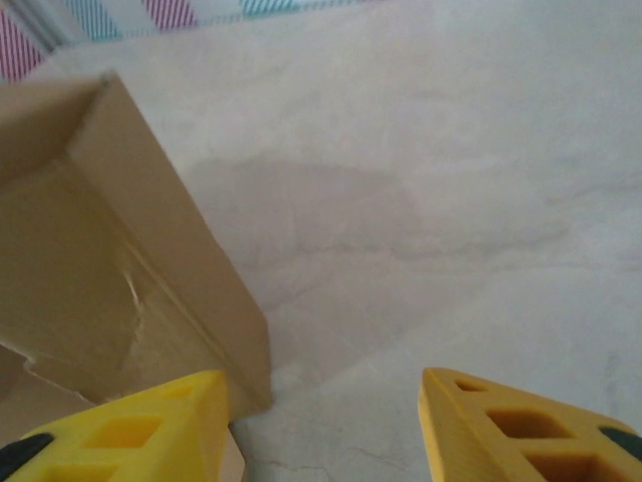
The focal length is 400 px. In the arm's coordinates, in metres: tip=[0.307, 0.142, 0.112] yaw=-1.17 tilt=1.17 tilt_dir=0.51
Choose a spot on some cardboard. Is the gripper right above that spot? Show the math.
Cardboard: at (123, 298)
Where the gripper would land: (386, 469)
Offset right in the image ~ -0.061 m
Offset up in the image ~ 0.031 m
Image right, in the arm's axes = (cos(yaw), sin(yaw)) = (cos(-1.17), sin(-1.17)) = (0.390, -0.921)
Image up, in the arm's axes = (-sin(yaw), cos(yaw)) = (0.921, 0.390)
Move = offset right * image right + offset up * image up = -0.061 * (0.390, -0.921) + 0.031 * (0.921, 0.390) = (0.005, 0.068) m
New position = tip + move = (0.307, 0.142) + (0.005, 0.068) = (0.312, 0.210) m
Distance to move = sqrt(0.005**2 + 0.068**2) = 0.068 m
Lined up (within 0.02 m)? 0.068 >= 0.02, so no
